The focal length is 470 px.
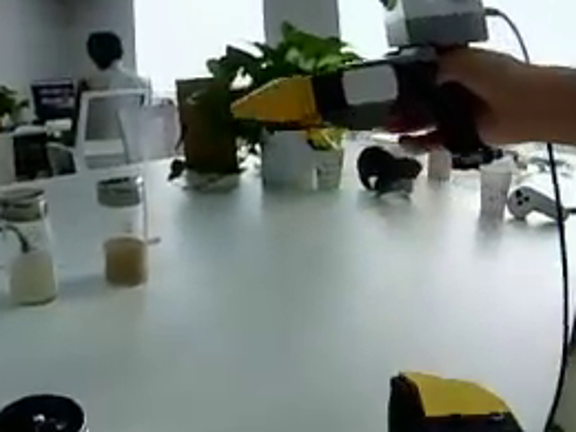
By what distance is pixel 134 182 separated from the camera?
0.492m

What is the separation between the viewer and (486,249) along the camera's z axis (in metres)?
0.656

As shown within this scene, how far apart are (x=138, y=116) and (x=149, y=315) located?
4.970ft

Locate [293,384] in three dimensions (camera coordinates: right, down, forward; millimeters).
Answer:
(11, 132, 354)

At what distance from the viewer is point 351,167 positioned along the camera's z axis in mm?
1301

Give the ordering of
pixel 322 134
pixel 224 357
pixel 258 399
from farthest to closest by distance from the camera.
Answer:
pixel 322 134
pixel 224 357
pixel 258 399

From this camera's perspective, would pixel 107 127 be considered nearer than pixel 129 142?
No

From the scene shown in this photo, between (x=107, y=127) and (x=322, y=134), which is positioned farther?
(x=107, y=127)

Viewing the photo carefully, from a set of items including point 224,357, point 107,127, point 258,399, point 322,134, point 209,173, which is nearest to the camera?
point 258,399

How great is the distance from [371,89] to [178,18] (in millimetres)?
3806

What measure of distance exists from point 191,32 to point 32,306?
3.515m

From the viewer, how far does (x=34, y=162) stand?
2.862m

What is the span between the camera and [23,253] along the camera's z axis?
421mm

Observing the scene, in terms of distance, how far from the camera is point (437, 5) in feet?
0.873

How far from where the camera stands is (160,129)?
194.0 centimetres

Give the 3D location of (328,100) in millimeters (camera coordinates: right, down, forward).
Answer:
(26, -65, 266)

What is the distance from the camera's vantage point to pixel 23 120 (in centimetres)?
281.1

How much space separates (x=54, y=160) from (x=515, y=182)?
2393mm

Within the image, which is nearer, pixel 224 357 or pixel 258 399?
pixel 258 399

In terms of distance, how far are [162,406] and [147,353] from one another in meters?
0.078

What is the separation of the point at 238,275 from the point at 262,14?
279.6cm

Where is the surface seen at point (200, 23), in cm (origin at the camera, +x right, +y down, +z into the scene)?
(-63.8, -153.1, 344.2)

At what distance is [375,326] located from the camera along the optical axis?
0.448m
